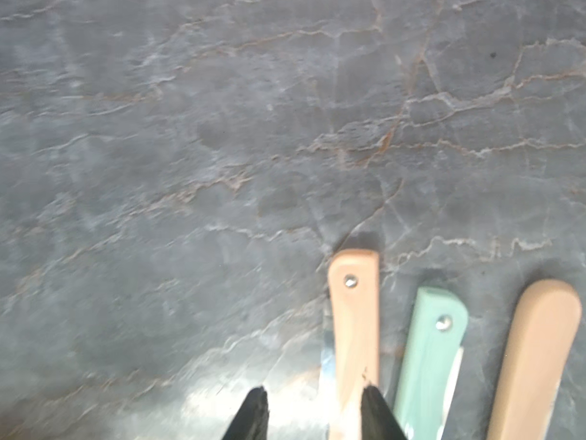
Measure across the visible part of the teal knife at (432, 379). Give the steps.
Actual span: about 2.4 cm
Endpoints: (400, 373), (455, 384)
Apparent span = sqrt((455 - 400)^2 + (384 - 373)^2) = 56 px
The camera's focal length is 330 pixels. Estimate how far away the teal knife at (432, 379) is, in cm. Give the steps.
Depth = focal length * actual span / apparent span = 330 * 2.4 / 56 = 14.1 cm
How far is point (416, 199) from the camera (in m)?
0.144
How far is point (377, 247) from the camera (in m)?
0.146
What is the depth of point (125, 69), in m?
0.147
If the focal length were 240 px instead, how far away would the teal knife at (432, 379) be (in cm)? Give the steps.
Depth = focal length * actual span / apparent span = 240 * 2.4 / 56 = 10.3 cm
